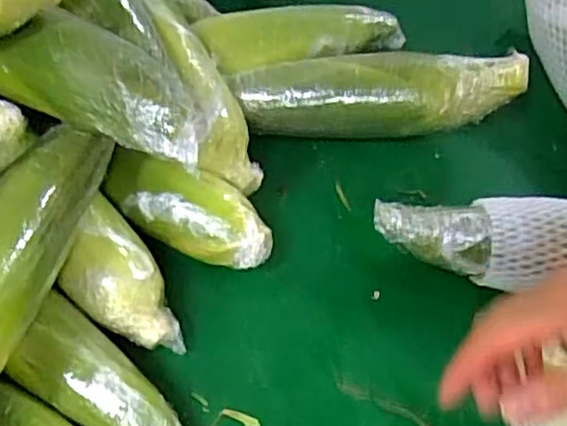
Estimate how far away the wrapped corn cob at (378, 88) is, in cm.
58.1
